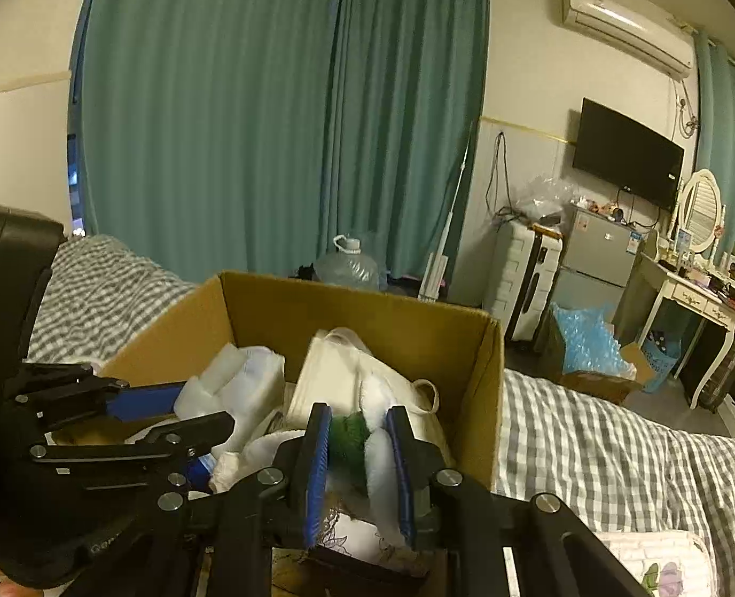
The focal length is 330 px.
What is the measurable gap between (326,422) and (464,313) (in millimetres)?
132

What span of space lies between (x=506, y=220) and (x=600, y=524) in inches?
62.19

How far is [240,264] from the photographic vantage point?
58.45 inches

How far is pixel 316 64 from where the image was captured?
1.544 metres

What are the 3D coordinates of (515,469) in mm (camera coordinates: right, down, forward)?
(127, 141, 231)

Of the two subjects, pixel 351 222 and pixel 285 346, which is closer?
pixel 285 346

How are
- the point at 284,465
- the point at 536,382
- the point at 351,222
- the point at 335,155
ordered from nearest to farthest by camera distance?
1. the point at 284,465
2. the point at 536,382
3. the point at 335,155
4. the point at 351,222

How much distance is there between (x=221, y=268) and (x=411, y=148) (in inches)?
49.74

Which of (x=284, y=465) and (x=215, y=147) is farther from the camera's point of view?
(x=215, y=147)

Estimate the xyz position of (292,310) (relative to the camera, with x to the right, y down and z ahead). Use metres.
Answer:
(-0.057, 0.009, 0.246)

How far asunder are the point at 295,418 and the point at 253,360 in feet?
0.298

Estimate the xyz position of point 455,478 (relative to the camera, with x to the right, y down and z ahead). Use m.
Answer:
(0.023, 0.046, 0.073)

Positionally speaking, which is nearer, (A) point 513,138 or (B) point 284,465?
(B) point 284,465

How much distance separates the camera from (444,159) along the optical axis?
5.949 feet

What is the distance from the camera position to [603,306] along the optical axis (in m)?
1.326

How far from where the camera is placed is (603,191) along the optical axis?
1.450 meters

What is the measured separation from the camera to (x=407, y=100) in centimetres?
172.0

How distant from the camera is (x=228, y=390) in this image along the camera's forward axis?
209 millimetres

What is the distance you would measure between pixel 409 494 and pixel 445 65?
2.116 meters

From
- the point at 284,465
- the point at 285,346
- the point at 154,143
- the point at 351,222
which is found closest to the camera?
the point at 284,465

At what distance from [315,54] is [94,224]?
59.98 inches

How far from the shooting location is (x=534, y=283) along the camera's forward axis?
143.2 centimetres

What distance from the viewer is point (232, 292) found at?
0.837ft
